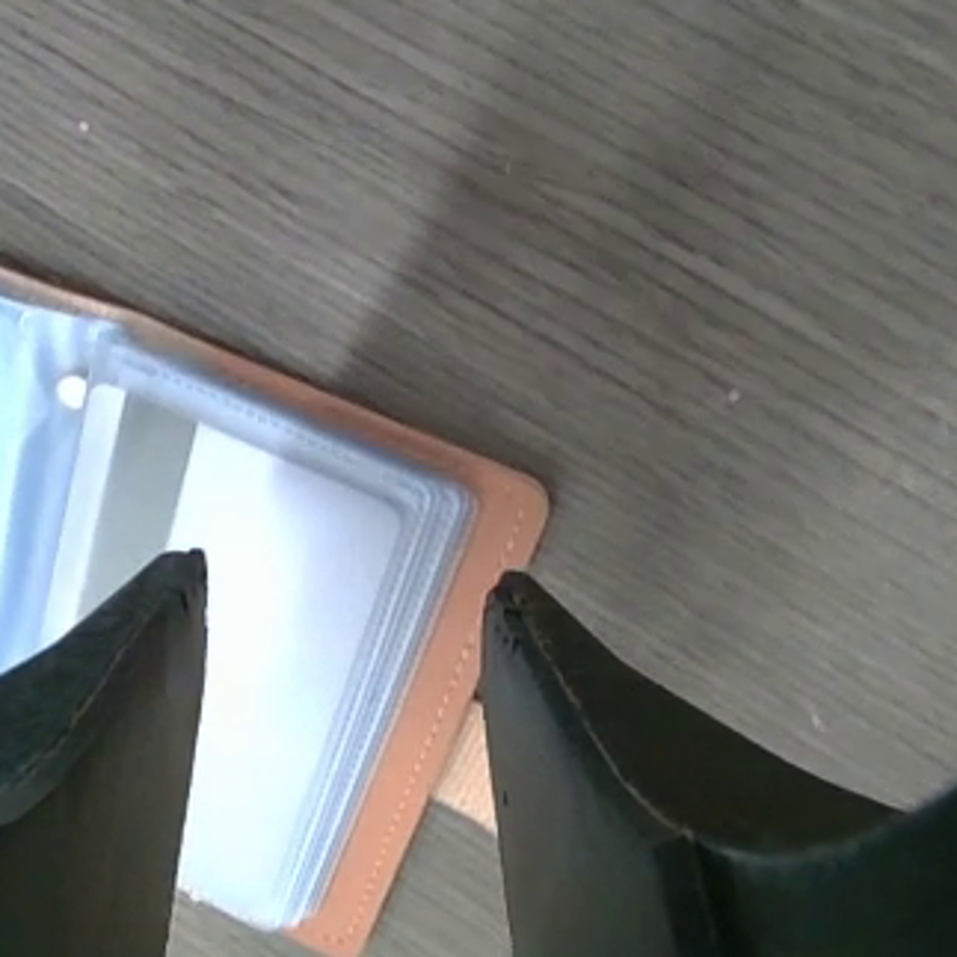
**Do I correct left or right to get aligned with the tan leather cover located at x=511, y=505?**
right

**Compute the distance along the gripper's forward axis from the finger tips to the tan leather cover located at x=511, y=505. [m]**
0.025

